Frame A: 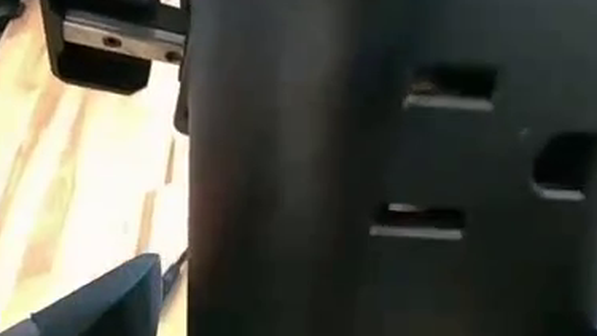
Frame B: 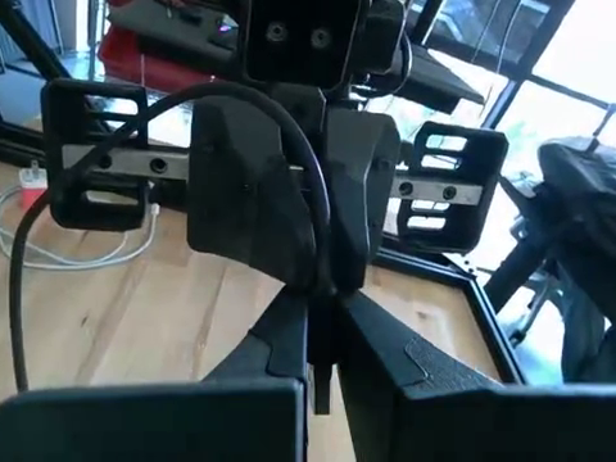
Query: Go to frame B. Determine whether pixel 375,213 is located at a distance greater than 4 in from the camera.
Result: yes
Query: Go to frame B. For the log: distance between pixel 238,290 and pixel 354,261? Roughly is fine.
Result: 16 in
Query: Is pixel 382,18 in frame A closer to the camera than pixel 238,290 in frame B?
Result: yes
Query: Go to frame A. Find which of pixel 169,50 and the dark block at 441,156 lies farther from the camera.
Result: pixel 169,50
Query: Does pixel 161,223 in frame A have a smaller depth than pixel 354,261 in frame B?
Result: no
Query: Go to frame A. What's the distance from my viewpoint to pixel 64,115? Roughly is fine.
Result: 17 in
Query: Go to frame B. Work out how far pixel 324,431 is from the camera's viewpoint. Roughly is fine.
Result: 15 in
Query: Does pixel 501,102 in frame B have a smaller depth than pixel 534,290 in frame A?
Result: no
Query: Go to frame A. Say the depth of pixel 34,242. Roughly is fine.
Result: 13 in
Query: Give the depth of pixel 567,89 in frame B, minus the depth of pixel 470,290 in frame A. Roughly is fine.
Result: 122 in
